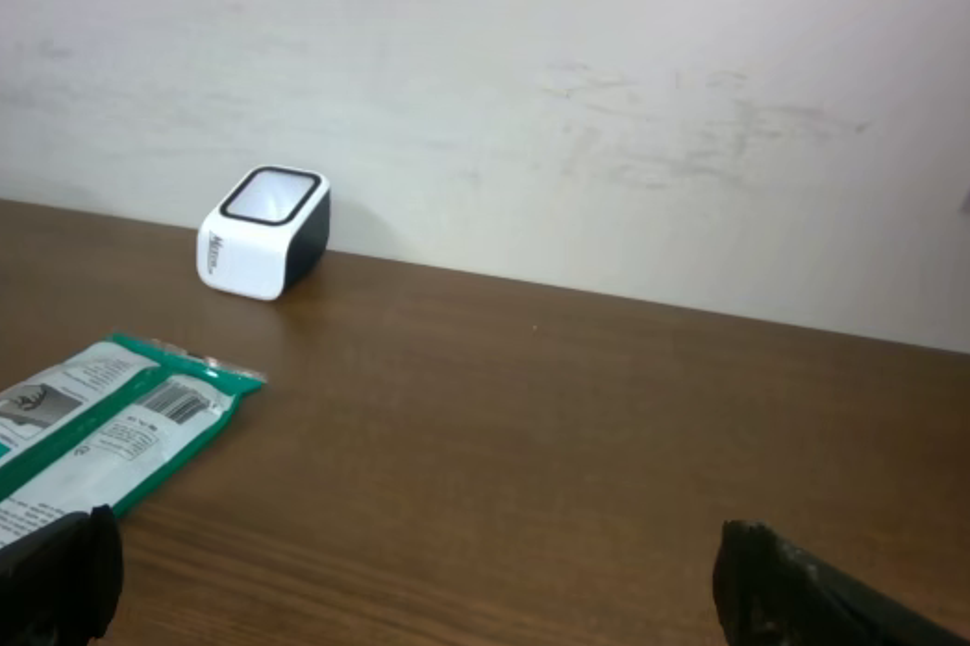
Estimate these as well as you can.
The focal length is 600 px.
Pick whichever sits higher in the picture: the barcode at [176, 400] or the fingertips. the barcode at [176, 400]
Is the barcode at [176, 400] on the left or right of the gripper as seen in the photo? left
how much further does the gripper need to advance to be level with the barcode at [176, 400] 24.9 cm
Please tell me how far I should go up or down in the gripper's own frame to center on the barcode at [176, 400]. down: 12.4 cm
